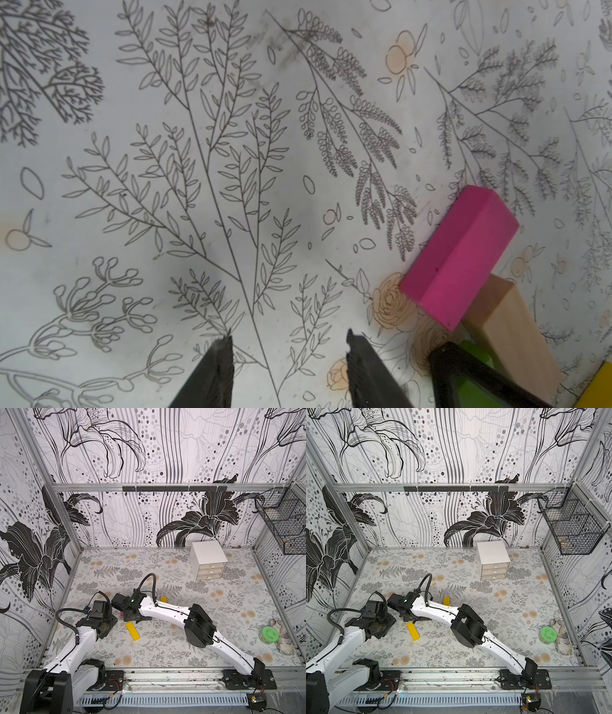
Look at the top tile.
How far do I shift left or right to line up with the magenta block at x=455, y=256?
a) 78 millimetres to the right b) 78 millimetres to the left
a)
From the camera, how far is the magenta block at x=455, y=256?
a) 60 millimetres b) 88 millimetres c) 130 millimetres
c)
